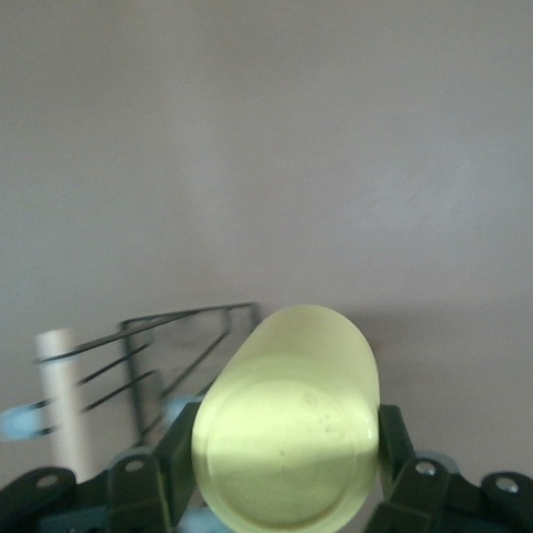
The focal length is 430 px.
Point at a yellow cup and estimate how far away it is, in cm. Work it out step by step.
Position in the image: (284, 430)
Edges: (195, 419), (376, 419)
Size in the image = 376 - 195 = 181 px
Actual size ≈ 5.4 cm
Depth = focal length * actual size / size in the image = 430 * 5.4 / 181 = 12.8 cm
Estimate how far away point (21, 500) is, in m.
0.099
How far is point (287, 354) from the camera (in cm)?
13.1
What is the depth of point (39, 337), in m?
0.420
